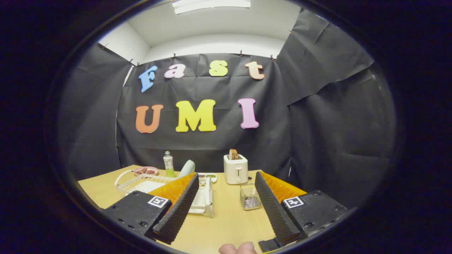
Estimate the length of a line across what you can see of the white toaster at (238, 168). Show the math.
True size ~ 13.0 cm
Opposite edges: (223, 169), (247, 168)
Apparent size = sqrt((247 - 223)**2 + (169 - 168)**2) = 24 px
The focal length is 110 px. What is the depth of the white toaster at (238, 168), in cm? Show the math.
Depth = focal length * true size / apparent size = 110 * 13.0 / 24 = 59.6 cm
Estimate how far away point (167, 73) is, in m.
0.860
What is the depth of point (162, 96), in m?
0.859
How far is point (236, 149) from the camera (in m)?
0.932
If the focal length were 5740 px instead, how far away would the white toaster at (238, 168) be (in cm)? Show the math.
Depth = focal length * true size / apparent size = 5740 * 13.0 / 24 = 3109.2 cm
